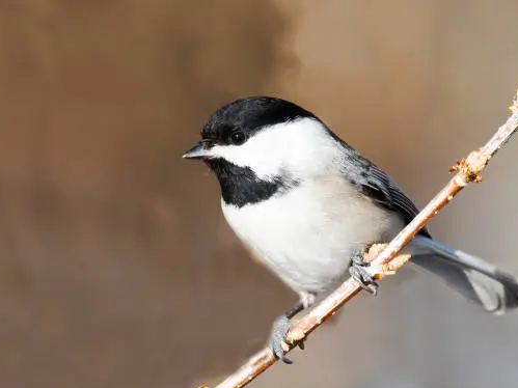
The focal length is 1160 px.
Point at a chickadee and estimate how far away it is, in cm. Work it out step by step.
Pixel: (324, 209)
Opposite edges: (202, 137), (501, 311)
Apparent size = √((501 − 202)² + (311 − 137)²) = 346 px
Actual size ≈ 11.0 cm
Depth = focal length × actual size / apparent size = 1160 × 11.0 / 346 = 36.9 cm
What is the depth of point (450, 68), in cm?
52.3
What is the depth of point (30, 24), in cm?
46.8
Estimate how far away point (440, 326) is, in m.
0.51
